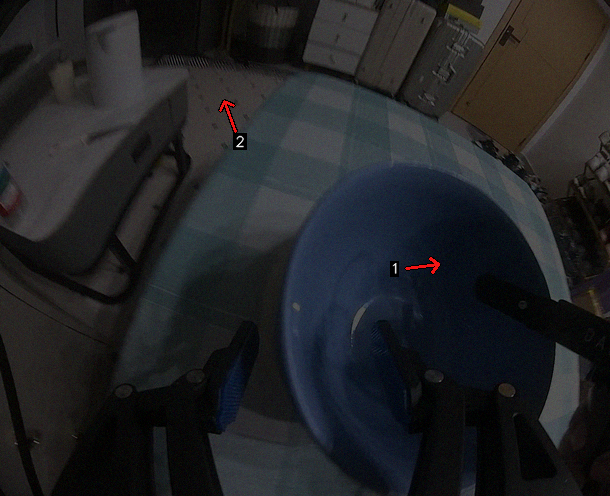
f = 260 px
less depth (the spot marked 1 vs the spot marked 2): the spot marked 1
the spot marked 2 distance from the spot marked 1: 1251 mm
